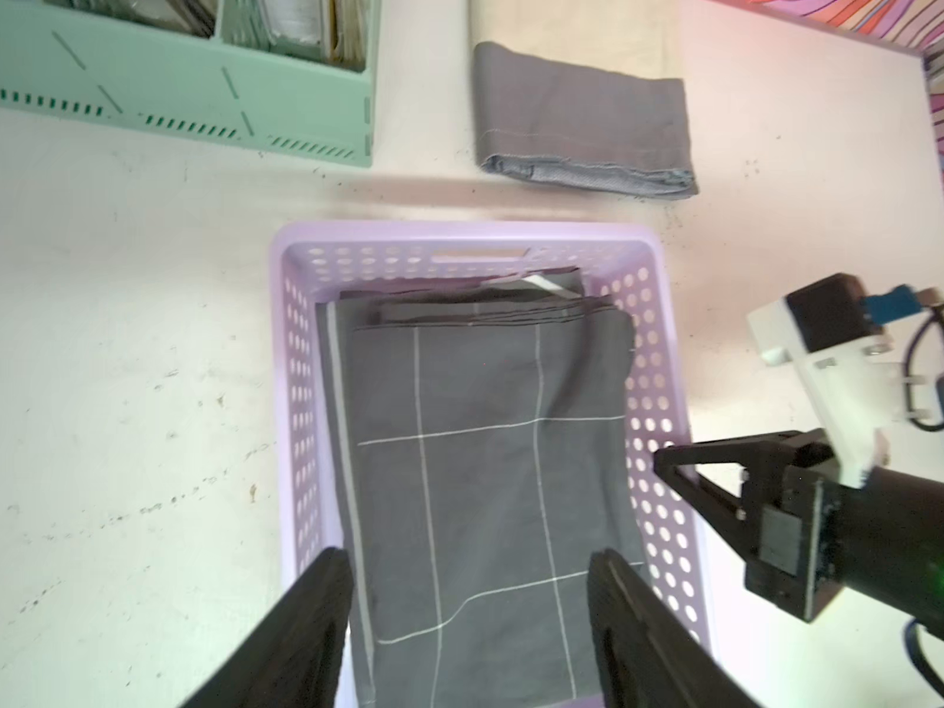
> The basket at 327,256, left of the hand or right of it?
left
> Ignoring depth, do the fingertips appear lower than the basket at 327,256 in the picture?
yes
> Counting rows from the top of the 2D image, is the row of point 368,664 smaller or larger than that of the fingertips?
larger
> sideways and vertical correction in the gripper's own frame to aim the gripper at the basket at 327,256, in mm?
left 89 millimeters and up 23 millimeters
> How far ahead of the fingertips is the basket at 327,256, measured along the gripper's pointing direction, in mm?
188 millimeters
